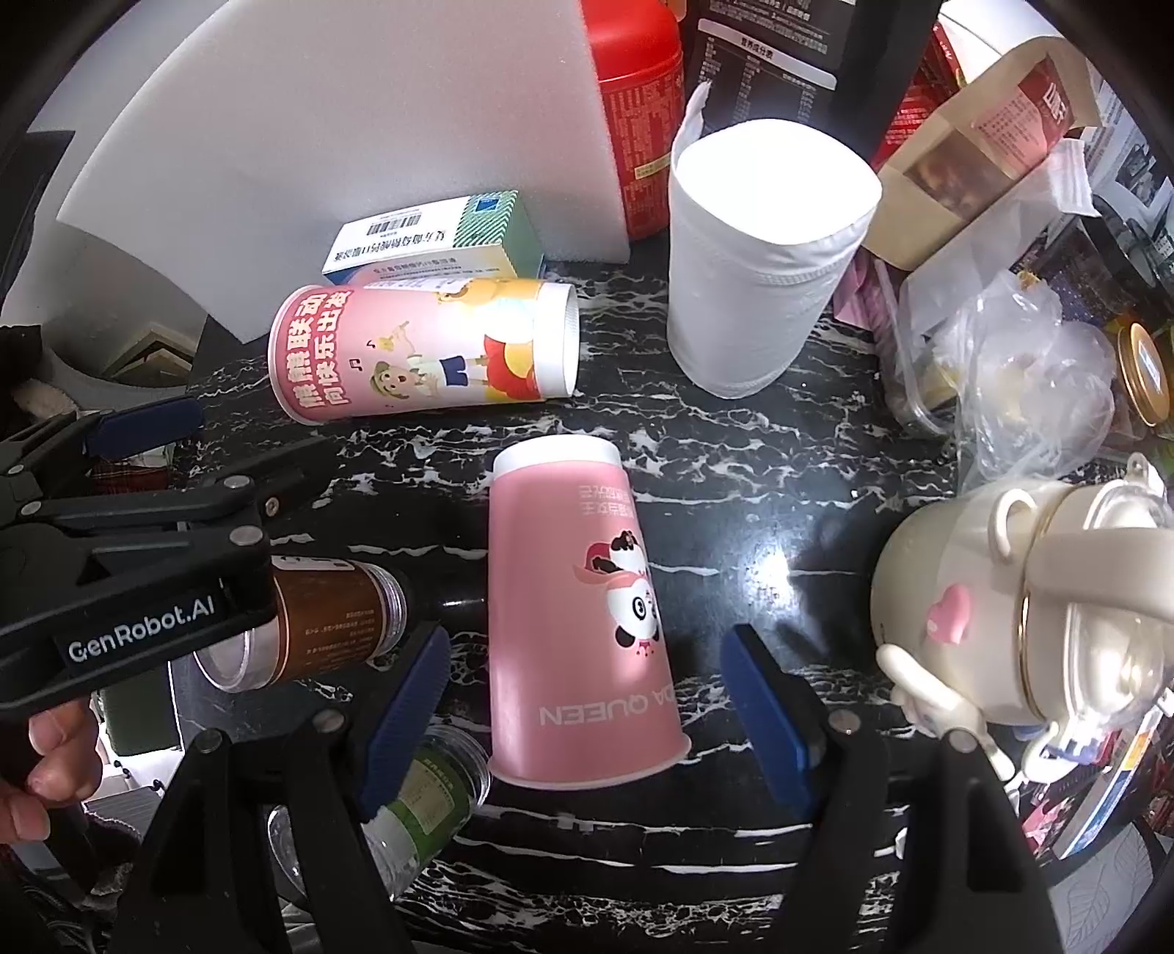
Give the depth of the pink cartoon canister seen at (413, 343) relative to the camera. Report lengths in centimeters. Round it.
Estimated at 20 cm.

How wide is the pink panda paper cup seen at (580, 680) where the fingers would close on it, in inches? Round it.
roughly 3 in

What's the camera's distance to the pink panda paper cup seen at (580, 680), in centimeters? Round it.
Roughly 15 cm.

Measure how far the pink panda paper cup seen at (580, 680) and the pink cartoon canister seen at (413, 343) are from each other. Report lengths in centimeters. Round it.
I get 17 cm.

